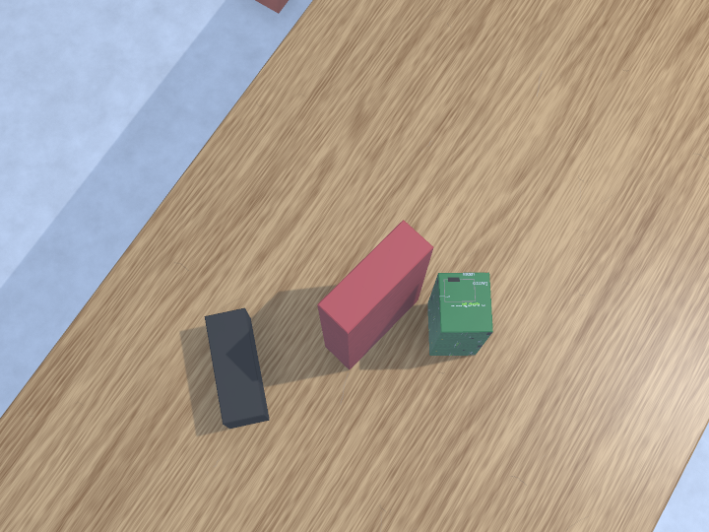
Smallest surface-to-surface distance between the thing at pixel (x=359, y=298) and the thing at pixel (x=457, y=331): 9 millimetres
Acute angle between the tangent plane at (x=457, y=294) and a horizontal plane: 0 degrees
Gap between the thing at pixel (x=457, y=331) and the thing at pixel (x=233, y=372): 155 millimetres
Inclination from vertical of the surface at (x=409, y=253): 90 degrees
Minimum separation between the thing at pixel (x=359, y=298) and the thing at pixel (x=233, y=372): 62 millimetres
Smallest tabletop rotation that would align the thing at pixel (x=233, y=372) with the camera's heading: 12 degrees
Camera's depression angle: 74 degrees
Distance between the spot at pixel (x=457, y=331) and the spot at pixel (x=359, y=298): 99 millimetres
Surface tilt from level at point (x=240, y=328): 0 degrees
